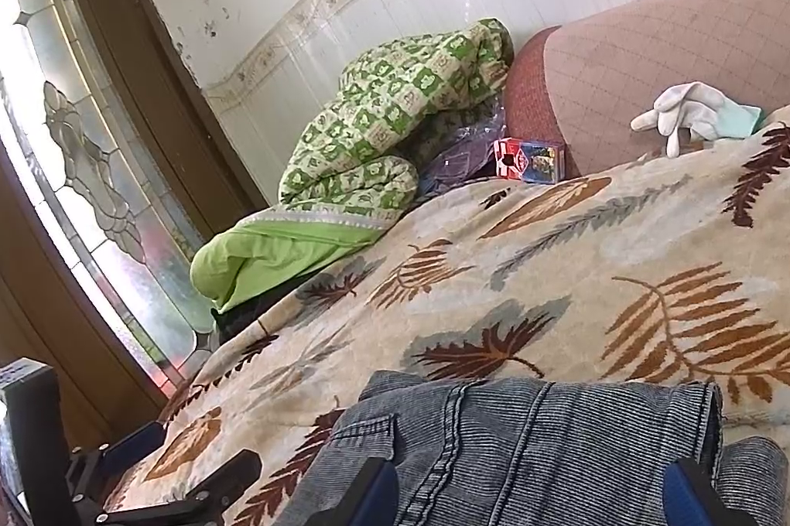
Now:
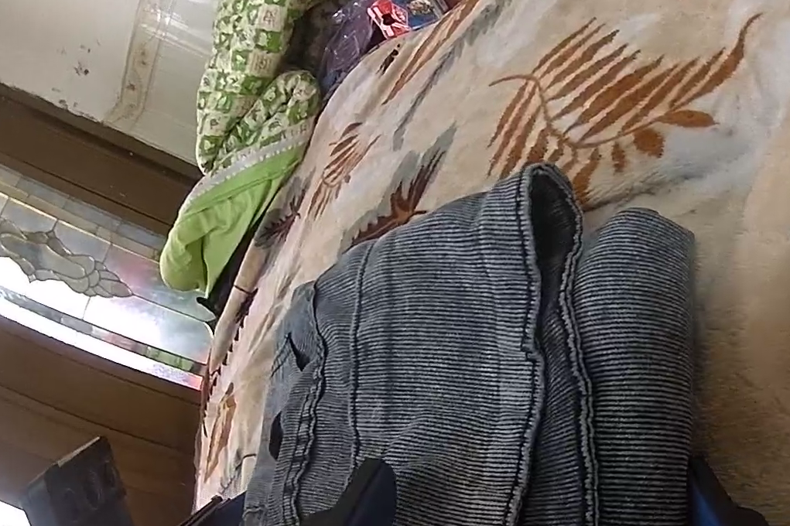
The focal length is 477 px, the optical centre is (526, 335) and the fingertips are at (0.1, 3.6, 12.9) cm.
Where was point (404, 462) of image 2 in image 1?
out of view
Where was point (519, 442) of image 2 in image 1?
out of view
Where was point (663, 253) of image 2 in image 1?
[780, 473]
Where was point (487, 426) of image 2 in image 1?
out of view
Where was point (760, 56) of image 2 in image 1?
out of view
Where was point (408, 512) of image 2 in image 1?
out of view
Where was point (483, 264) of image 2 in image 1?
[660, 442]
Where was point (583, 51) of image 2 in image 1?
[708, 288]
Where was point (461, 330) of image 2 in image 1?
[617, 482]
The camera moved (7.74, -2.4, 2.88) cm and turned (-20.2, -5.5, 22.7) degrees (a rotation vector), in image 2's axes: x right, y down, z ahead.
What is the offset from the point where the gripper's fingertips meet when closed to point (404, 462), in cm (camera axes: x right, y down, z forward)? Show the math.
Match in image 1: out of view, so can't triangulate
Estimated depth ≈ 13.5 cm
Right of the camera ≈ -3.6 cm
Down from the camera ≈ 3.8 cm
From the fingertips = (right, down, depth) − fingertips = (-3.6, 3.8, 13.5) − (0.1, 3.6, 12.9) = (-3.7, 0.2, 0.6) cm
Between the fingers? maybe
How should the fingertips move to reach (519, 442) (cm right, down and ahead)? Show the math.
Match in image 1: out of view, so can't triangulate
Estimated depth ≈ 12.2 cm
Right of the camera = (x − centre x) × depth / focal length = (519 − 526) × 12.2 / 477 = -0.2 cm
Down from the camera = (y − centre y) × depth / focal length = (442 − 335) × 12.2 / 477 = 2.7 cm
From the fingertips = (right, down, depth) − fingertips = (-0.2, 2.7, 12.2) − (0.1, 3.6, 12.9) = (-0.3, -0.9, -0.7) cm
Between the fingers? maybe
